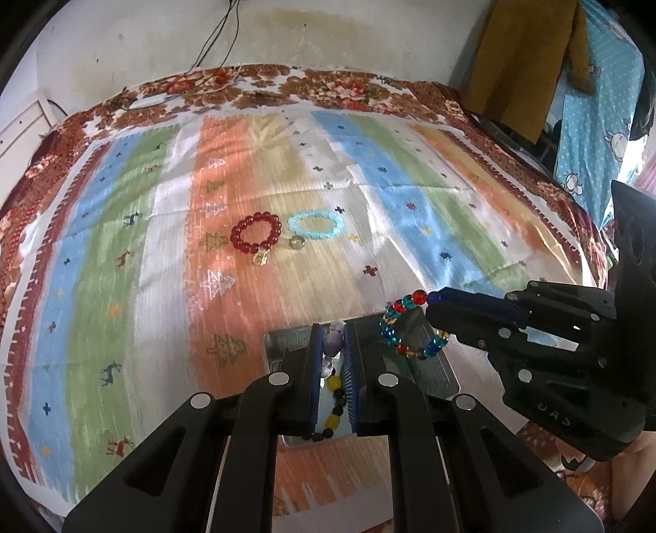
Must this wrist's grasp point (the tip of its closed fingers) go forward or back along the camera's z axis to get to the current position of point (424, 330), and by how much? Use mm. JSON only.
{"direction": "forward", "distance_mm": 65}

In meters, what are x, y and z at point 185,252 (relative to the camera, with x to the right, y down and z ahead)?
(-0.190, -0.023, 0.288)

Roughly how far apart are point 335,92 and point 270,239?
0.759 meters

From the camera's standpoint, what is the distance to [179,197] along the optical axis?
0.346m

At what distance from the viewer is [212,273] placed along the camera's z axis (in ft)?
0.916

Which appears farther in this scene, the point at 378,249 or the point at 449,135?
the point at 449,135

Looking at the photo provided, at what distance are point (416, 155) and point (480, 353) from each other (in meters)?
0.519

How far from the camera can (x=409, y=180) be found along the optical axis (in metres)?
0.488

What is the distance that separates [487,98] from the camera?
0.830m

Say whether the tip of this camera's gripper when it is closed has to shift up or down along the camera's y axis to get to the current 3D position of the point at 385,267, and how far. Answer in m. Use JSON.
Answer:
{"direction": "up", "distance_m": 0.040}

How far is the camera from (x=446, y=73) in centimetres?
94.1

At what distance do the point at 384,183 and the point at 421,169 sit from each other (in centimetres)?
15.7

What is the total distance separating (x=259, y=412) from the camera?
62mm

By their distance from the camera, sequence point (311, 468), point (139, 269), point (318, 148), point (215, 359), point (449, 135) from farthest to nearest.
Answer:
point (449, 135)
point (318, 148)
point (139, 269)
point (215, 359)
point (311, 468)

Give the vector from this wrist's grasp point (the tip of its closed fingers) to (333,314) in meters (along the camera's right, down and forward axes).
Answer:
(0.002, 0.013, 0.146)

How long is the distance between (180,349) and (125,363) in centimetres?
7.0

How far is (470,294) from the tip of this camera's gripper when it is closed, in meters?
0.084

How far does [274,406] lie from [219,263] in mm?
258

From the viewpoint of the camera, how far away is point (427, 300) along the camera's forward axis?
0.142 m

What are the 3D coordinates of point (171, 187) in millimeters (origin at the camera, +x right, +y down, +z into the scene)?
(-278, -144, 355)

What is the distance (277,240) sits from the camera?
1.069 feet

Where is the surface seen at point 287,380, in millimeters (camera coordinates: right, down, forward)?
(-15, 36, 77)

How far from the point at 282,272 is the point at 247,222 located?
100 mm

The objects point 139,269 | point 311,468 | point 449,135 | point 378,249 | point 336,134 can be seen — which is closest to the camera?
point 311,468

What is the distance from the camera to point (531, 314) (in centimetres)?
11.5

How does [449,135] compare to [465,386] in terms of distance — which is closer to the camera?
[465,386]

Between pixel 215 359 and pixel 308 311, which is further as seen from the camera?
pixel 308 311
